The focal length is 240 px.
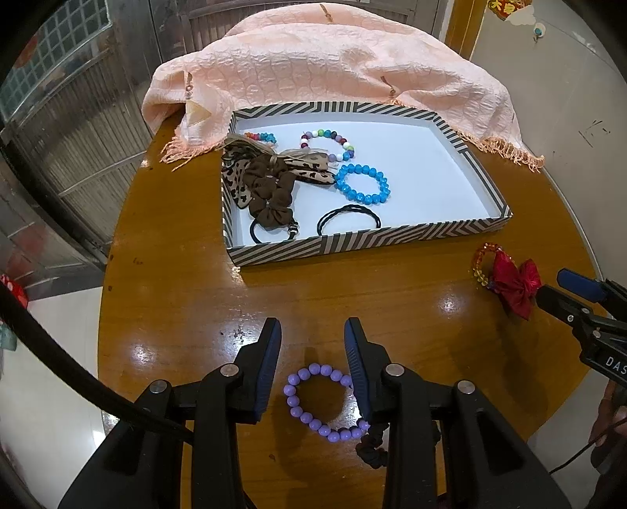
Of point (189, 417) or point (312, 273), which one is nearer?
point (189, 417)

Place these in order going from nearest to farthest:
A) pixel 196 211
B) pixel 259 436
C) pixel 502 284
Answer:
pixel 259 436 → pixel 502 284 → pixel 196 211

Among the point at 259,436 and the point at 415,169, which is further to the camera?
the point at 415,169

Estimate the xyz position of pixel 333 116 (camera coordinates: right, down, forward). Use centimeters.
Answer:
(2.9, -21.8, 31.2)

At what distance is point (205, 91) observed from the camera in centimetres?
26.2

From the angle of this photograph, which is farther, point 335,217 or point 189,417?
point 335,217

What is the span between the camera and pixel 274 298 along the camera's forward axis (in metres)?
0.206

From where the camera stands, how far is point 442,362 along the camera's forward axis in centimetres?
18.3

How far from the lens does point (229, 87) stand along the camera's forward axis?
0.304m

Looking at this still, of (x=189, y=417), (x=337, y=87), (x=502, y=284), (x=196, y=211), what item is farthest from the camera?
(x=337, y=87)

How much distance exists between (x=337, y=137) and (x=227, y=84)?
0.700 feet

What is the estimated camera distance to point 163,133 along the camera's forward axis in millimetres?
325

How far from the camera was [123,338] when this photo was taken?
0.178m

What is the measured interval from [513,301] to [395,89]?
0.408m

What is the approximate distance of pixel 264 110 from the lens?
28.2 cm

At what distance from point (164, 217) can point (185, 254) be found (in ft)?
0.219

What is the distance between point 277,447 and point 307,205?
231mm

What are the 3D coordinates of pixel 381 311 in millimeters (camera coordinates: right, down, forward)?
(60, 43, 204)

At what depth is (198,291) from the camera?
20.5cm

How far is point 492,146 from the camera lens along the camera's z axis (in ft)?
1.137

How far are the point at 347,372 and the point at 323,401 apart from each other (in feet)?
0.103

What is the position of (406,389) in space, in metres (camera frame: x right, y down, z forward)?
(0.030, 0.041, 0.065)

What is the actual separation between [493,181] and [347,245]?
309 mm
